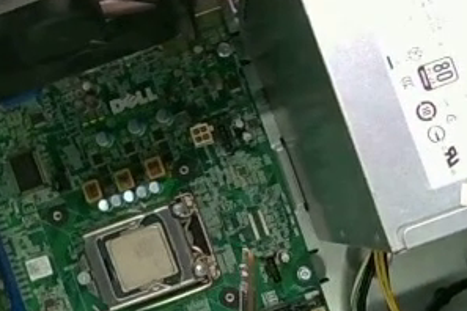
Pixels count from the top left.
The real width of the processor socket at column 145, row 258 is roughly 5 centimetres.
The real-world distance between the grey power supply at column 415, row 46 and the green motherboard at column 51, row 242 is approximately 22 centimetres.
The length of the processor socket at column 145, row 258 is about 7 centimetres.
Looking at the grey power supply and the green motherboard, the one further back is the green motherboard.
